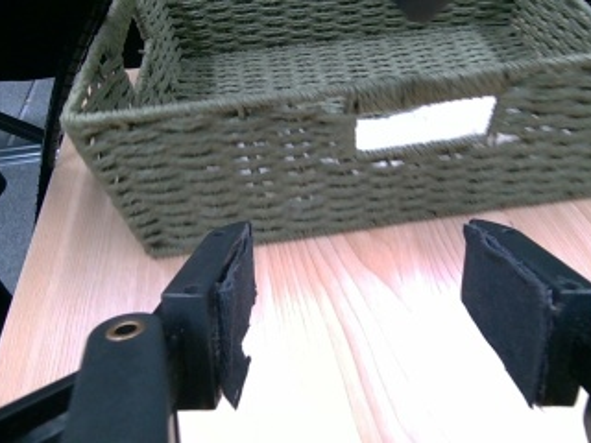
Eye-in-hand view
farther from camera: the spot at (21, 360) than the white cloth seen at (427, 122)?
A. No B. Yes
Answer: A. No
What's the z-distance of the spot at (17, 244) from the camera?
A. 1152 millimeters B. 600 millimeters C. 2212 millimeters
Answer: A. 1152 millimeters
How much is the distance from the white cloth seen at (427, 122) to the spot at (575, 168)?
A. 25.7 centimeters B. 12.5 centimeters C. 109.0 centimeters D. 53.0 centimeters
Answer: B. 12.5 centimeters
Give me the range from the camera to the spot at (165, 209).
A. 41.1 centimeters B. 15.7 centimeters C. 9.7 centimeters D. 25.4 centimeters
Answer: D. 25.4 centimeters
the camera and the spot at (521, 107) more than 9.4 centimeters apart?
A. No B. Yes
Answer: B. Yes
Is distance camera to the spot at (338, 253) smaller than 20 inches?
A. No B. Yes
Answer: B. Yes
